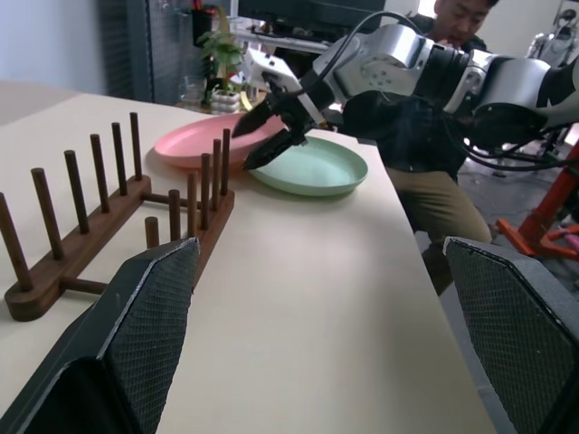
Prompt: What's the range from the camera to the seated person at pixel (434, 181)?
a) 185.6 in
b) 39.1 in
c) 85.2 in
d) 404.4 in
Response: b

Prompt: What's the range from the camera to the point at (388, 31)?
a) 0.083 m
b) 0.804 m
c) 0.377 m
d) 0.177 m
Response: c

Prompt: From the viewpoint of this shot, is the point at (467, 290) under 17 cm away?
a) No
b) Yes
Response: b

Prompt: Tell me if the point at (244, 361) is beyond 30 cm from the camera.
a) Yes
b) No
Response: b

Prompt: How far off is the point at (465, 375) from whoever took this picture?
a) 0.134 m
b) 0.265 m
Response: b

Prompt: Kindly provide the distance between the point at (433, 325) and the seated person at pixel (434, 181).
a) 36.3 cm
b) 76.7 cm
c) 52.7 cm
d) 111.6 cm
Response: b

